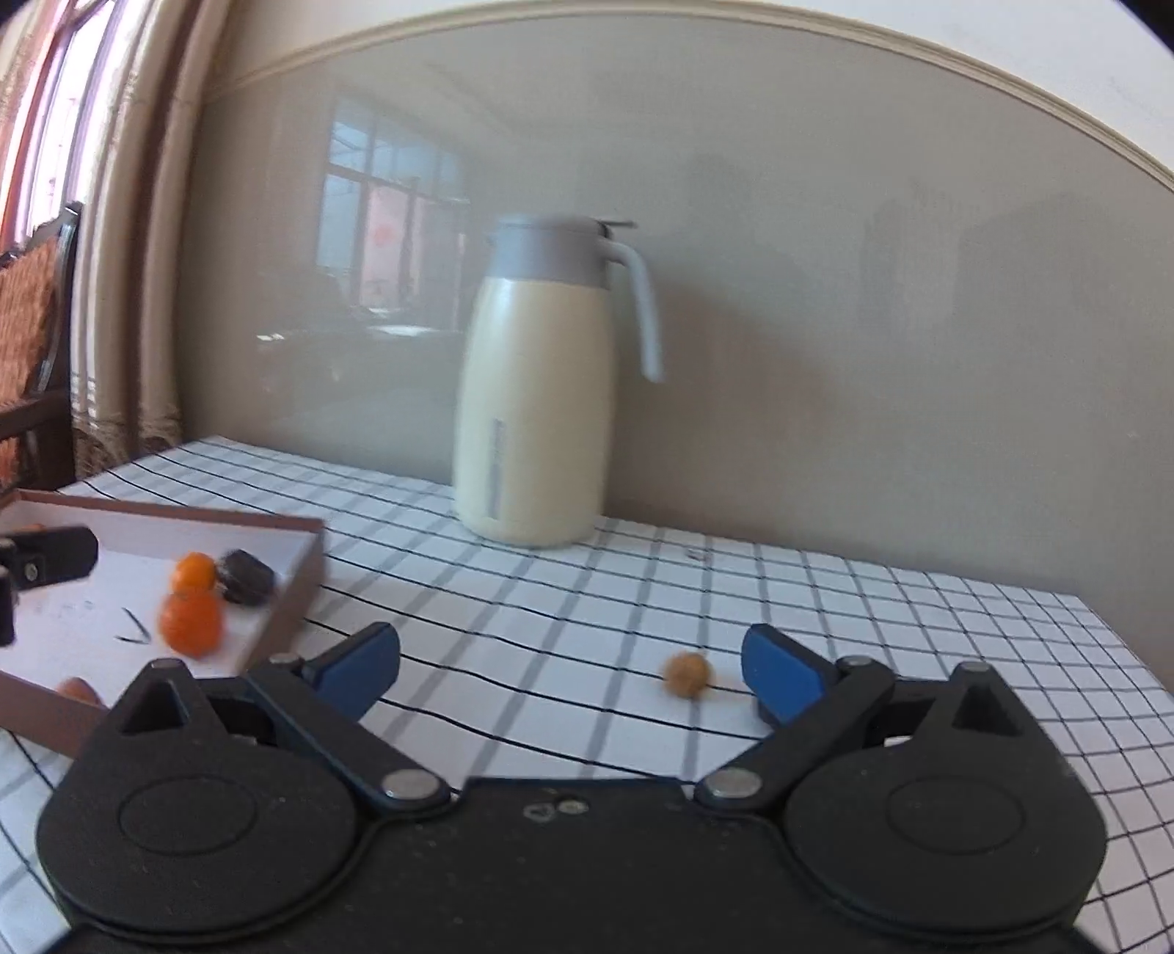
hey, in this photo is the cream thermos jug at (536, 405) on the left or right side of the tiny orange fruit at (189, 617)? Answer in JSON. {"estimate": "right"}
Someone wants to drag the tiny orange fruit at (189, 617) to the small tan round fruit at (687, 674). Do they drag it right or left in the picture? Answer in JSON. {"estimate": "right"}
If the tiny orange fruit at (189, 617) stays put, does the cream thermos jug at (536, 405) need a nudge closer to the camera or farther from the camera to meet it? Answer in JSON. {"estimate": "closer"}
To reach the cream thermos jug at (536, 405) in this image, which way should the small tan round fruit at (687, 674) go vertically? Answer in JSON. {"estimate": "up"}
